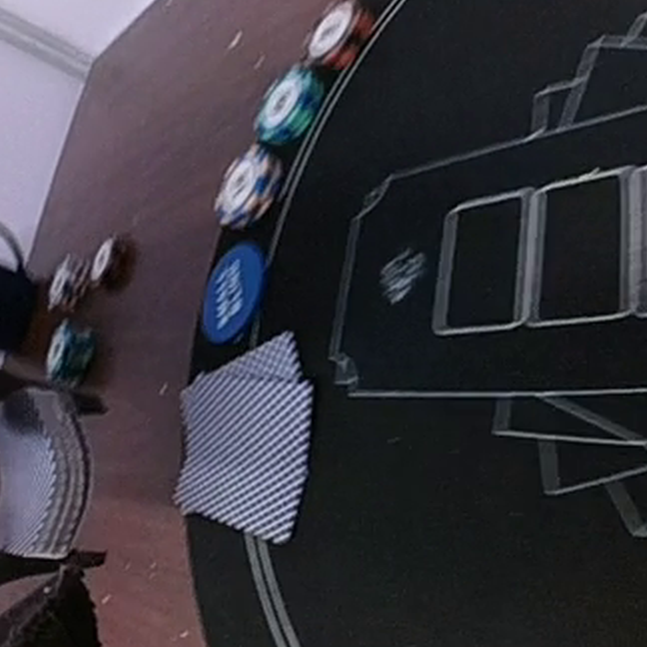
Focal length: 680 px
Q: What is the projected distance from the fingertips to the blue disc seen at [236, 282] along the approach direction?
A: About 21.9 cm.
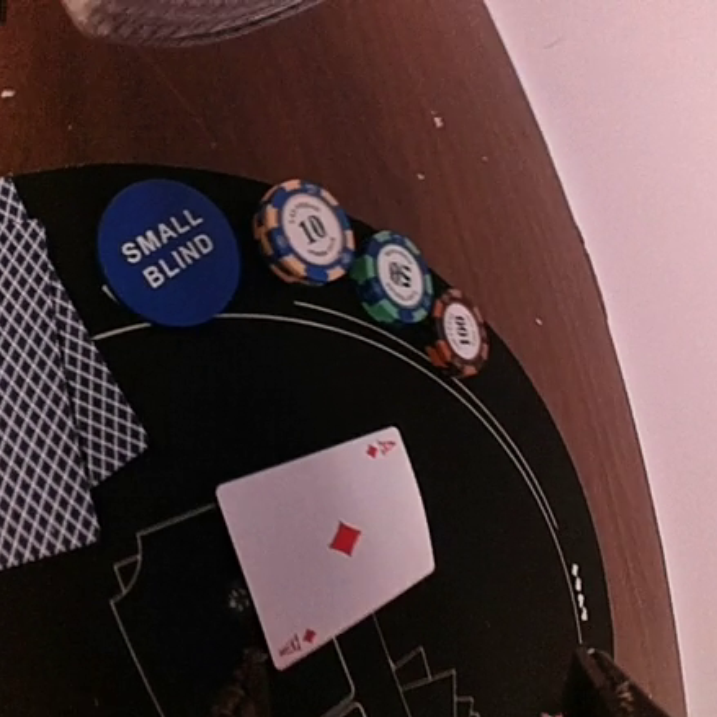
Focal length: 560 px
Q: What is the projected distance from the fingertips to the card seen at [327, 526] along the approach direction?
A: About 8.6 cm.
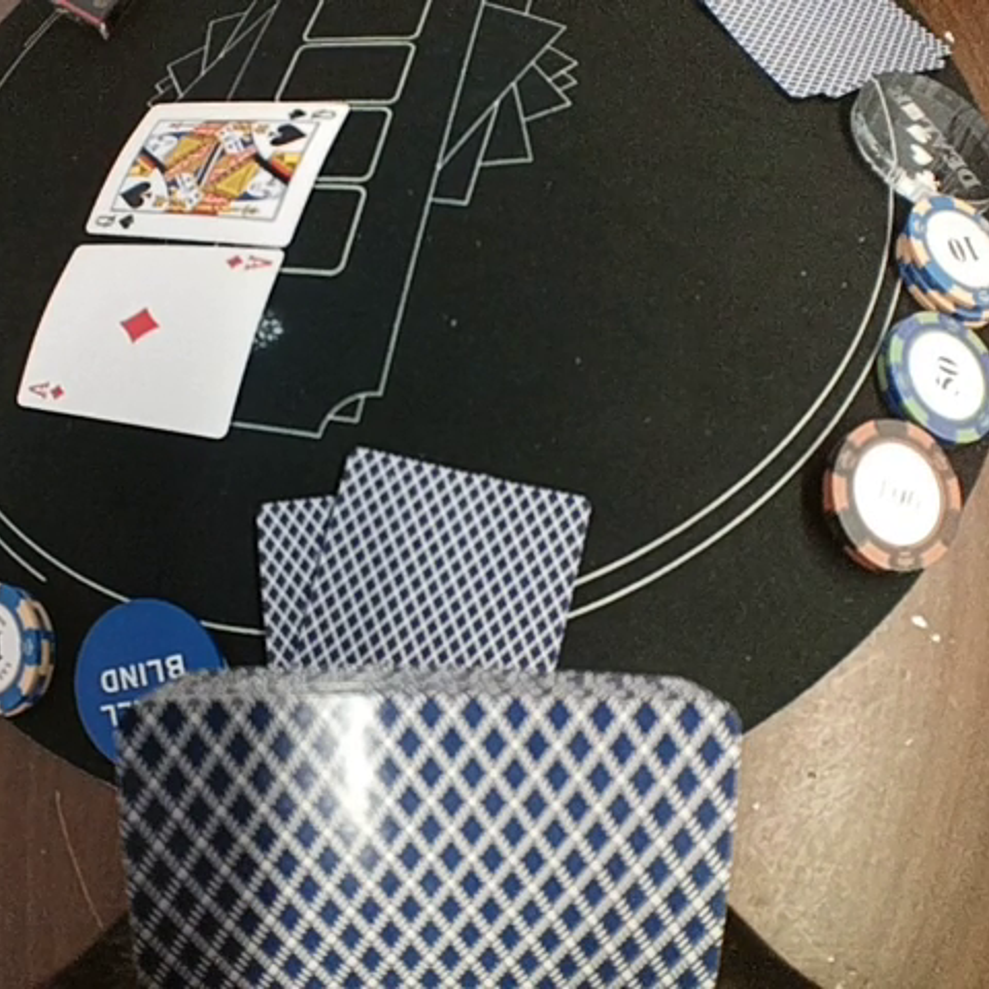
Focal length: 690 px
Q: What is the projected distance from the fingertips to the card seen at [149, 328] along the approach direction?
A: About 14.3 cm.
